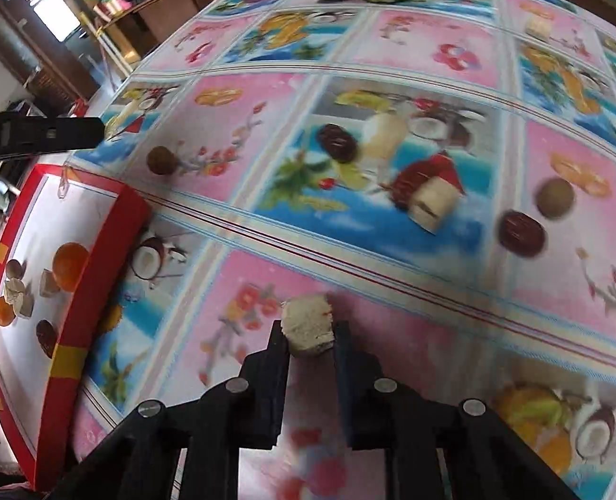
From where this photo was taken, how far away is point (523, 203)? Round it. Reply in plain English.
Around 13 centimetres.
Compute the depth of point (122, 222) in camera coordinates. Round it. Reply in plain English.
It's about 16 centimetres away.
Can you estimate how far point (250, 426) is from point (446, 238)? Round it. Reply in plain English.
Looks like 12 centimetres.
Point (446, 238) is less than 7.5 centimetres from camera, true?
No
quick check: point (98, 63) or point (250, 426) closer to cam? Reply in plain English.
It looks like point (250, 426) is nearer.
